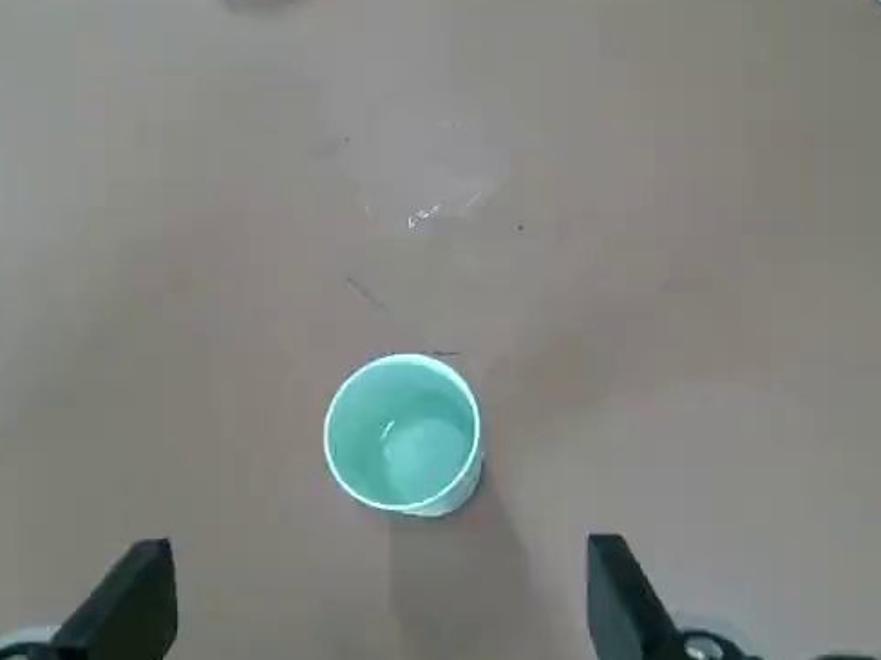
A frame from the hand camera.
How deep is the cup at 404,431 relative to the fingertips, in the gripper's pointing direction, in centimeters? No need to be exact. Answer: Approx. 25 centimeters.
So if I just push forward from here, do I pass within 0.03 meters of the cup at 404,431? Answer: No
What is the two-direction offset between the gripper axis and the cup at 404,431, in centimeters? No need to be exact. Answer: 1 centimeter left, then 6 centimeters down.
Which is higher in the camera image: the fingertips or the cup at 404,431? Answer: The cup at 404,431 is higher in the camera image.
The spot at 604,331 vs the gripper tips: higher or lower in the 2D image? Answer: In the 2D image, the spot at 604,331 appears higher than the gripper tips.
